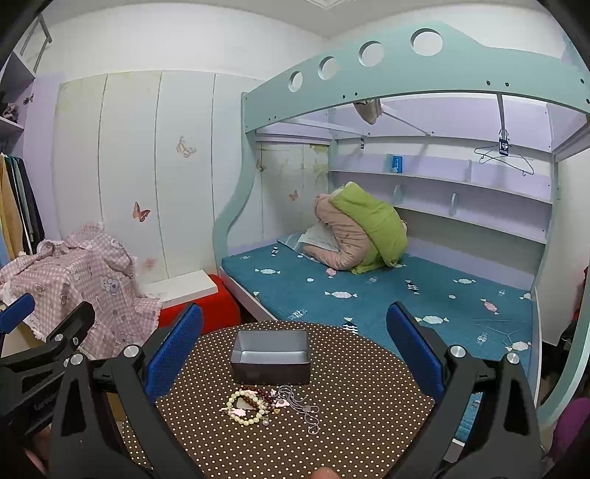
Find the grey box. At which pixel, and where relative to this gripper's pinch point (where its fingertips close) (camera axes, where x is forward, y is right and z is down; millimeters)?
(270,356), offset (309, -52, 210)

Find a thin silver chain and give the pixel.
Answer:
(302, 406)

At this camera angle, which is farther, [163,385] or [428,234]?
[428,234]

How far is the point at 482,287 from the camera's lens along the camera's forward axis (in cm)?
105.2

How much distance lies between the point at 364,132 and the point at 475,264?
1.340 meters

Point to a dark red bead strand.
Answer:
(263, 394)

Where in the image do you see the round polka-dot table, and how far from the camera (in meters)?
(361, 417), 0.285 meters

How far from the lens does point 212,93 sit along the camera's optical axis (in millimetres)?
1273

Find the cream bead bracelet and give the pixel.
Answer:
(246, 408)

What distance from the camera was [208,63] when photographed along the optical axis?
1.171 m

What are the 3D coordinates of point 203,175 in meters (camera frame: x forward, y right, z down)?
(1.412, -0.614, -0.437)

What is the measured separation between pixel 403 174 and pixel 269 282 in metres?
1.152

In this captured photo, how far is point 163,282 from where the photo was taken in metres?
1.348

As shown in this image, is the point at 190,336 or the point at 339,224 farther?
the point at 339,224

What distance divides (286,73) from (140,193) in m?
1.121

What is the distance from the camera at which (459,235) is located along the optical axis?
1275 mm

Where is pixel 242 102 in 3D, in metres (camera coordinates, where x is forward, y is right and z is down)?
(1.416, -0.382, -1.006)

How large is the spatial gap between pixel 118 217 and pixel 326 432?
4.927 ft

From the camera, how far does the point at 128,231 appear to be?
3.855 ft

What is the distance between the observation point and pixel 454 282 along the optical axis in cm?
117.0

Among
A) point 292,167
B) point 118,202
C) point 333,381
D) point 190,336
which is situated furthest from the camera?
point 292,167

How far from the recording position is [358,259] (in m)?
1.369
